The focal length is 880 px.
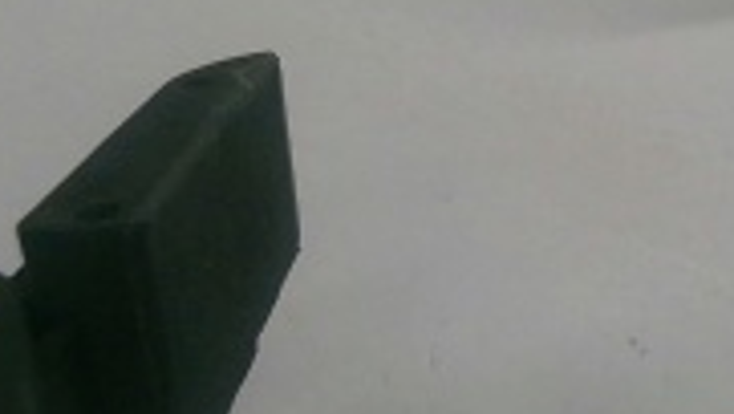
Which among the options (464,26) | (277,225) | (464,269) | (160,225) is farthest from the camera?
(464,26)

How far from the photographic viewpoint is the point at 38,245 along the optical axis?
0.08 meters

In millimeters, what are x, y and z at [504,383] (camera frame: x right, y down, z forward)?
(27, 34, 168)

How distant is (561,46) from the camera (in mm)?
244

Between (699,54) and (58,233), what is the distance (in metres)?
0.21

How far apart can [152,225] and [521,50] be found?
7.08 inches

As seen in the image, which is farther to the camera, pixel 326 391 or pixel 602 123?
pixel 602 123

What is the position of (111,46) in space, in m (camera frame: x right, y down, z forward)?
(-0.061, -0.039, 0.228)

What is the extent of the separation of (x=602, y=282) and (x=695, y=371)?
2.8 centimetres

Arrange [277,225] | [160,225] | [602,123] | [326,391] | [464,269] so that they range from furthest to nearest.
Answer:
[602,123], [464,269], [326,391], [277,225], [160,225]

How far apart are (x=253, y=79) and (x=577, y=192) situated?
120 mm

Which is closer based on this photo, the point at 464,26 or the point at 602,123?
the point at 602,123

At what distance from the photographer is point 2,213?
0.19 metres

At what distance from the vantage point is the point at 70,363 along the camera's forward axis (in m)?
0.08

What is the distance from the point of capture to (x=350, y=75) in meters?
0.23

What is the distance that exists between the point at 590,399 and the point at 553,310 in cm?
2.1

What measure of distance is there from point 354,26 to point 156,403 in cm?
17.4

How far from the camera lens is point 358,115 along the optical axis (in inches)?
8.58

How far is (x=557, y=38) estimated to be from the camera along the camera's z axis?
0.25 meters

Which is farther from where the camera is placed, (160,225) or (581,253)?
(581,253)

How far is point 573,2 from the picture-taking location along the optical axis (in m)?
0.26

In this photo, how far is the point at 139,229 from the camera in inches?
3.05

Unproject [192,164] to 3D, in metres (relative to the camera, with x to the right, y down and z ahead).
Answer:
(-0.016, -0.004, 0.087)
